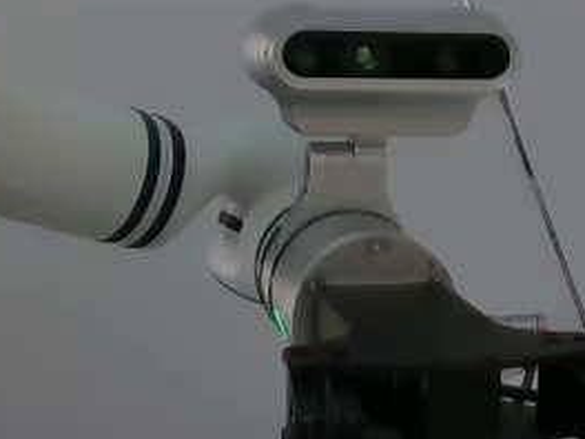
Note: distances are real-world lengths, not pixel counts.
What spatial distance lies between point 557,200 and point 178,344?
26.1cm

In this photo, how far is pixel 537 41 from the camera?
0.836m

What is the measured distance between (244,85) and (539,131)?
7.47 inches

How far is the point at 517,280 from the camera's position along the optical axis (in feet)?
2.849

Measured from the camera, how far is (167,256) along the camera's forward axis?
2.824 feet

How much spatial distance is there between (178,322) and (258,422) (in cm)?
8.4

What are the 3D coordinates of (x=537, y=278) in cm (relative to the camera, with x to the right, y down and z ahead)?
(16.0, 3.8, 86.8)

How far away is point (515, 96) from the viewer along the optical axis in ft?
2.766

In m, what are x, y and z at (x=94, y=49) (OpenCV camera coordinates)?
(-0.123, -0.106, 0.843)

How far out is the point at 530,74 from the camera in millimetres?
841

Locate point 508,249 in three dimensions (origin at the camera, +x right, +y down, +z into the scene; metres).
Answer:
(0.140, 0.020, 0.865)

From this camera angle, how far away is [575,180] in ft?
2.798

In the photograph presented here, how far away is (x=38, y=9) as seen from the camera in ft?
2.754

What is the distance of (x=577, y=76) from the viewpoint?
84.0cm

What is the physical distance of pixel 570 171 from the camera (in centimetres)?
85.2
